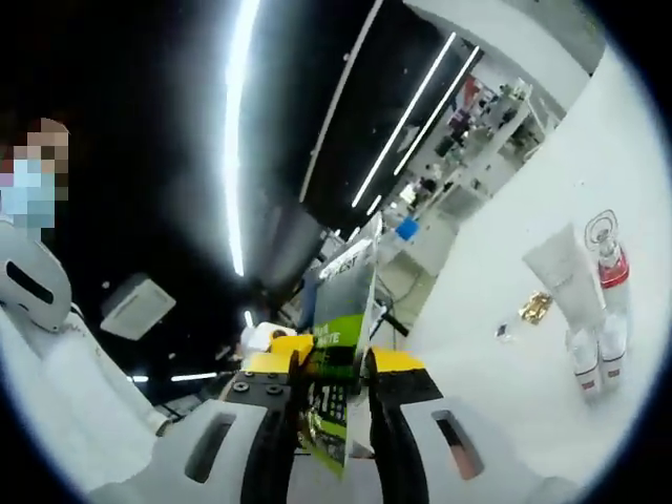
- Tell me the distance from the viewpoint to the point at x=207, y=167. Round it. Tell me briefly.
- Along the camera's viewing axis, the point at x=207, y=167 is 2.1 metres out.
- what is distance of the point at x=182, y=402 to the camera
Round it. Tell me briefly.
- From the lens, the point at x=182, y=402 is about 3.7 metres away.
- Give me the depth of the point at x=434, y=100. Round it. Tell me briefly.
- From where the picture was taken, the point at x=434, y=100 is about 3.4 metres away.
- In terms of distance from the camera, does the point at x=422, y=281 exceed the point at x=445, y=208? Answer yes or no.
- Yes
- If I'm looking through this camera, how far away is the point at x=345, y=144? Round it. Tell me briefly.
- The camera is separated from the point at x=345, y=144 by 3.6 metres.
